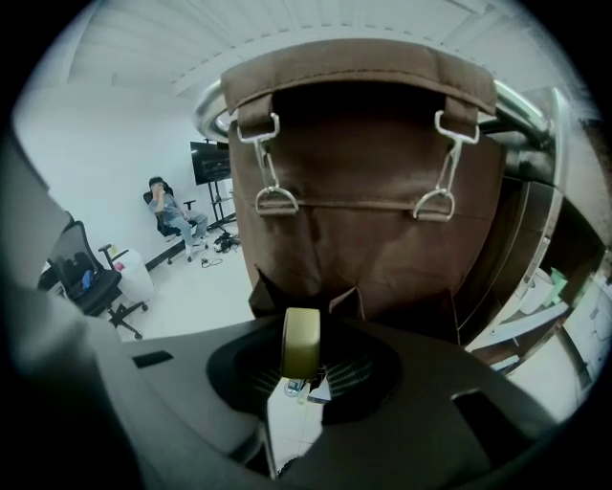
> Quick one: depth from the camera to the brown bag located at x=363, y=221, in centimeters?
10.2
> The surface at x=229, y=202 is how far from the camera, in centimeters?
334.1
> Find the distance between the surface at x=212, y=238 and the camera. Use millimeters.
2569
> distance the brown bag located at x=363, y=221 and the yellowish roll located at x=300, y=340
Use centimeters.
9.2
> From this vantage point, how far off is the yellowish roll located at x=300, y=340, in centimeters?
7.8
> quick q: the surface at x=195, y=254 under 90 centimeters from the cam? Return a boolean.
False
